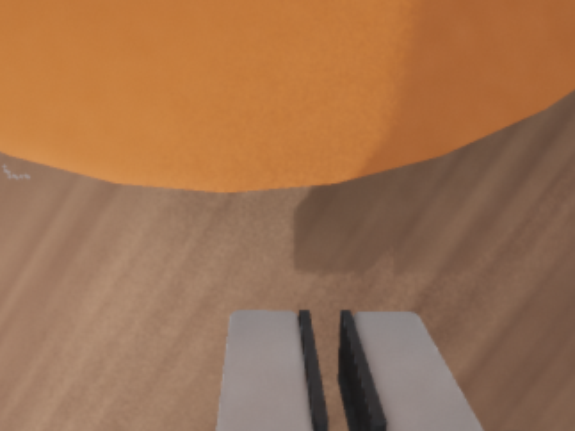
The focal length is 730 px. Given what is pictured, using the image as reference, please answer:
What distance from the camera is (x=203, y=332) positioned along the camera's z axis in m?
0.129

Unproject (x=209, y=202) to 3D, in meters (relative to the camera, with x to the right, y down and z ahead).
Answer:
(-0.013, -0.002, 0.124)

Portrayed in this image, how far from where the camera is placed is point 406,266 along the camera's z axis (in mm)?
128

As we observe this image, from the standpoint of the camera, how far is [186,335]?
129 mm

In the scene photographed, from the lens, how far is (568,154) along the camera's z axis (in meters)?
0.125

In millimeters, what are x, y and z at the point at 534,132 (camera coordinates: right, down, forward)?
(41, -14, 124)

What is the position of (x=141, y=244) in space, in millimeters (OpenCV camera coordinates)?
(-25, 5, 125)

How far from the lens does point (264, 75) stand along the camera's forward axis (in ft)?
0.347

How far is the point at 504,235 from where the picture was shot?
128 mm

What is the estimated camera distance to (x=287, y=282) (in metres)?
0.128

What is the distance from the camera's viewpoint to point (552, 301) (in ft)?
0.431

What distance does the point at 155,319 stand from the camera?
0.422 ft
